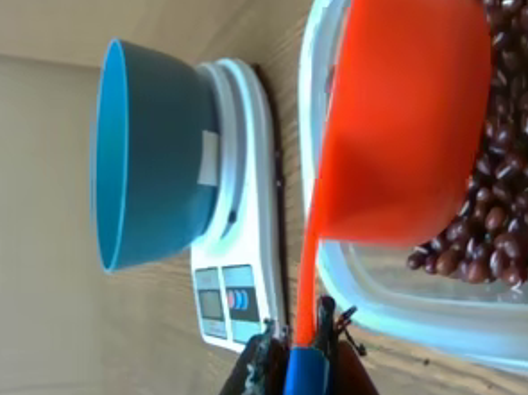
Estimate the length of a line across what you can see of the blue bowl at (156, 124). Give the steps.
Physical size ≈ 13.9 cm
Edge pixels: (154, 52), (154, 260)
Size in pixels = 260 − 52 = 208 px
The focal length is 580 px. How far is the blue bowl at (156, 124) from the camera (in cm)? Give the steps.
Depth = focal length × physical size / size in pixels = 580 × 13.9 / 208 = 38.8 cm
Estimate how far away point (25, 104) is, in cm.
108.7
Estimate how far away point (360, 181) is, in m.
0.11
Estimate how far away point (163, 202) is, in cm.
36.6
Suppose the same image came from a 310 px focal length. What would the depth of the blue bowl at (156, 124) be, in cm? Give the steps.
Depth = focal length × physical size / size in pixels = 310 × 13.9 / 208 = 20.7 cm
